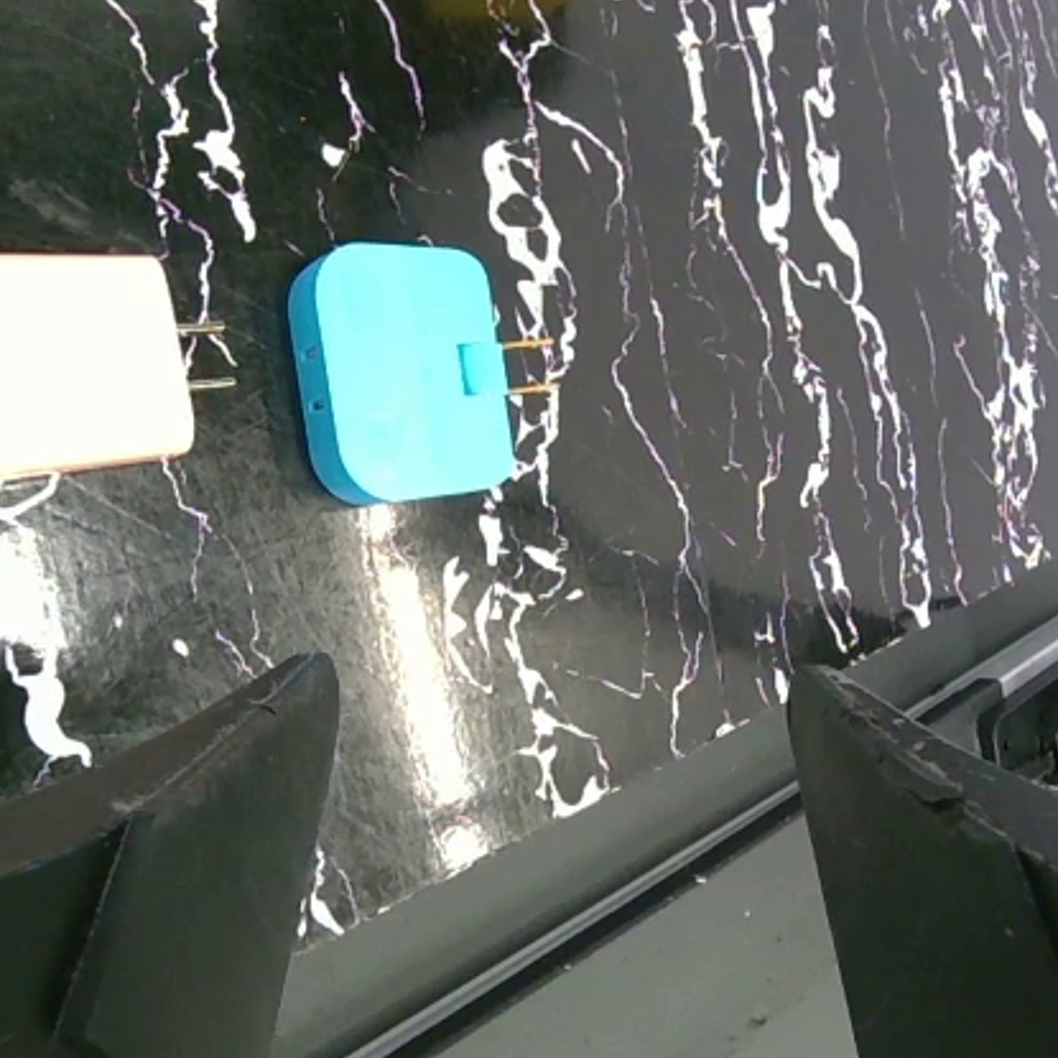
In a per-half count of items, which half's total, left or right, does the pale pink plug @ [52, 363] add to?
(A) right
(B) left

B

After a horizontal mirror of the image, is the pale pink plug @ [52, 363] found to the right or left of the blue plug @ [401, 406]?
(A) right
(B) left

A

